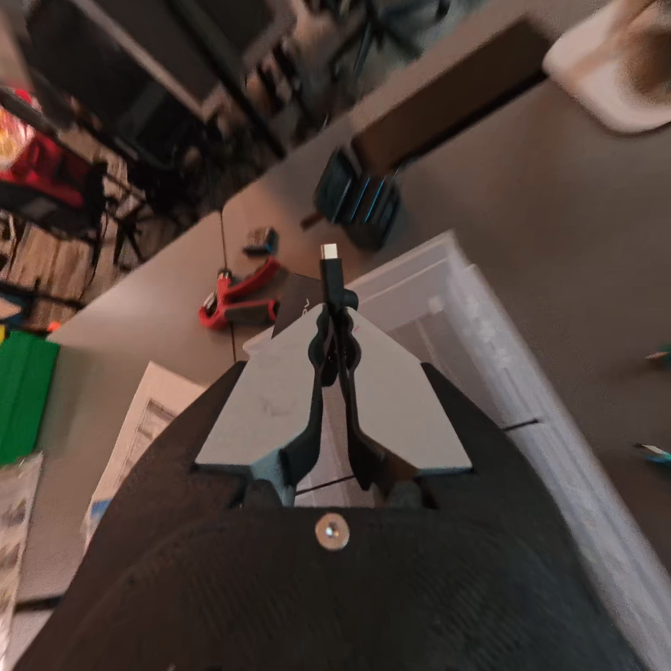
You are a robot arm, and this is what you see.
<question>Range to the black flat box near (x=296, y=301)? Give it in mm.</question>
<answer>Approximately 174 mm.</answer>
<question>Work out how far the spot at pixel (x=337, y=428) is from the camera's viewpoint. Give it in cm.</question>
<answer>Approximately 31.8 cm.</answer>
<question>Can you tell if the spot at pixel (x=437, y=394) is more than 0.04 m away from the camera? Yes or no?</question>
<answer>Yes.</answer>
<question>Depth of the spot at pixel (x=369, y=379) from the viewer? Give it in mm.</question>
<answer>Approximately 88 mm.</answer>
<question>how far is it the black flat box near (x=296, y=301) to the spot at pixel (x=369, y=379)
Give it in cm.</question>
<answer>Approximately 9.9 cm.</answer>
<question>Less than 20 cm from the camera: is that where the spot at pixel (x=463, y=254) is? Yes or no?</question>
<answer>No.</answer>
